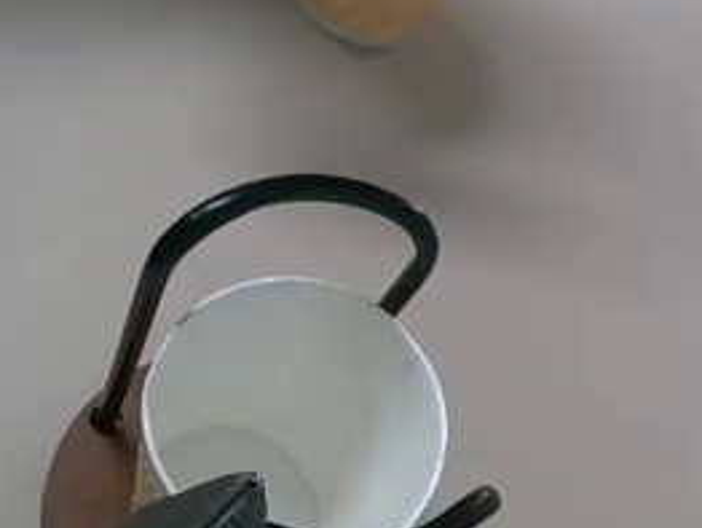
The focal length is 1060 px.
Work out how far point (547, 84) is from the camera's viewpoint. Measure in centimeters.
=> 43.9 cm.
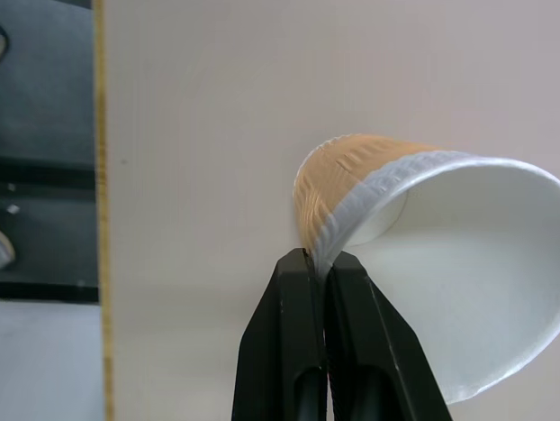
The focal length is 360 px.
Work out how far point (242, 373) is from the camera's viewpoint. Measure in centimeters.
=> 6.1 cm.
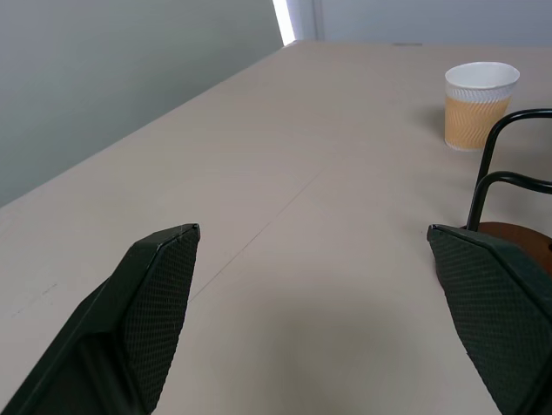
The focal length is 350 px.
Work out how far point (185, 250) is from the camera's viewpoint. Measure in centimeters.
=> 9.0 cm.
